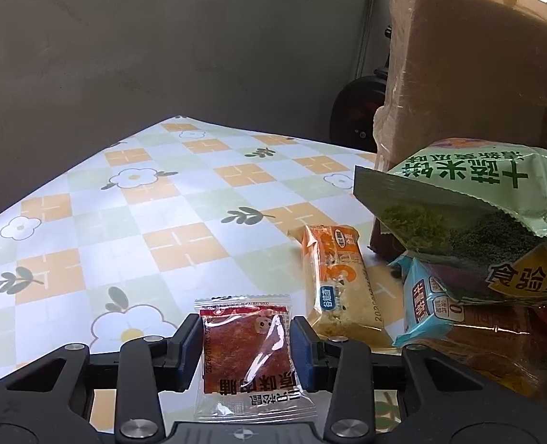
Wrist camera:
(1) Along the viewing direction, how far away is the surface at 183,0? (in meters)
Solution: 0.88 meters.
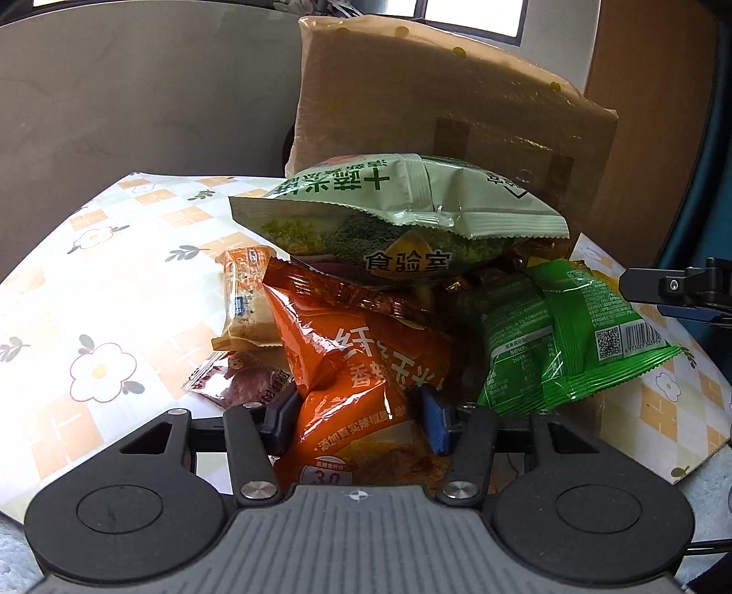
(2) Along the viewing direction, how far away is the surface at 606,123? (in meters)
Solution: 0.18 meters.
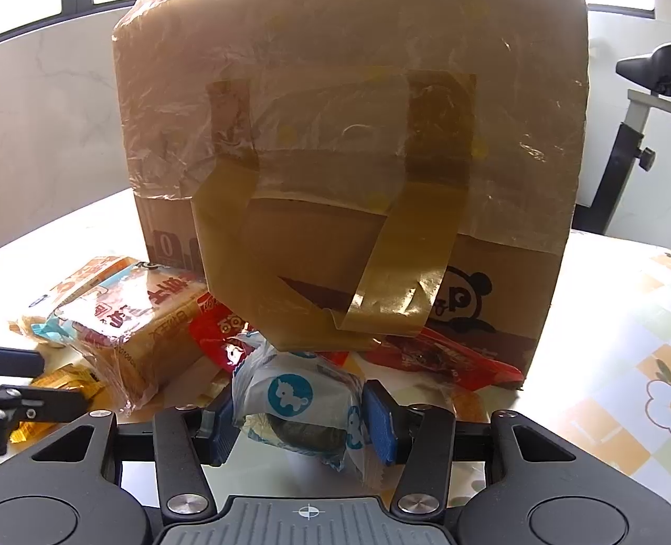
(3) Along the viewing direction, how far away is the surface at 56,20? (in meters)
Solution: 0.87 meters.
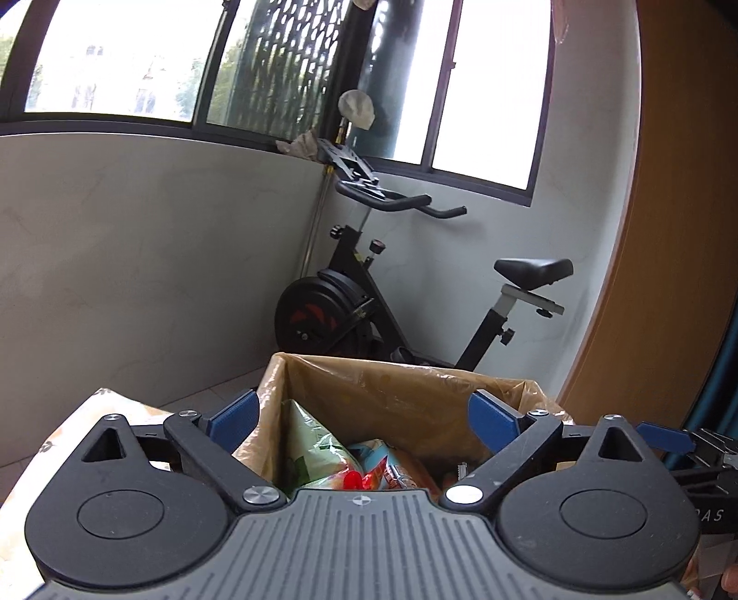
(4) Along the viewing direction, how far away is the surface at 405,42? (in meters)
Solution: 1.29 meters.
